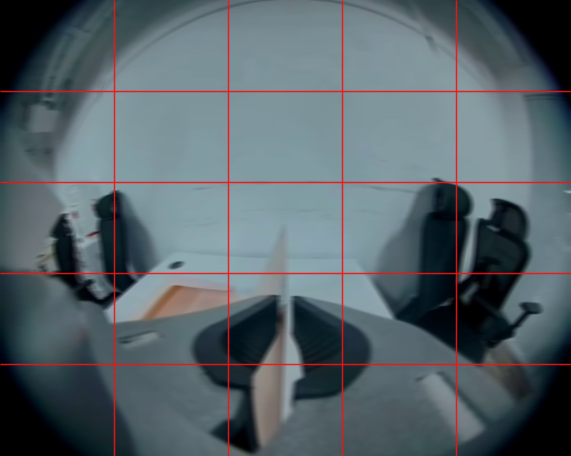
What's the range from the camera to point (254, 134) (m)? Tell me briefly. Measured from the camera, point (254, 134) is 0.436 m away.
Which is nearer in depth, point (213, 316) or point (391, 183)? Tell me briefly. Out of point (213, 316) and point (391, 183), closest to the camera is point (213, 316).
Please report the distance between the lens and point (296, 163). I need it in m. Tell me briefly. In this image, the depth of point (296, 163) is roughly 0.468 m.
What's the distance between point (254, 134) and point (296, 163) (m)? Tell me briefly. The distance from point (254, 134) to point (296, 163) is 0.192 m.
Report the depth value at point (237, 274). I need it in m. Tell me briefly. Measured from the camera, point (237, 274) is 0.488 m away.
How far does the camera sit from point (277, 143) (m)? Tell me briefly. Seen from the camera, point (277, 143) lies at a depth of 0.446 m.
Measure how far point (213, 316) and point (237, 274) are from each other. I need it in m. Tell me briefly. Between point (213, 316) and point (237, 274), the distance is 0.468 m.
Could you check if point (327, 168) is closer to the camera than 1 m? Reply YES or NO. YES
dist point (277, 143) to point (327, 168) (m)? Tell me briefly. The estimated distance from point (327, 168) to point (277, 143) is 0.209 m.
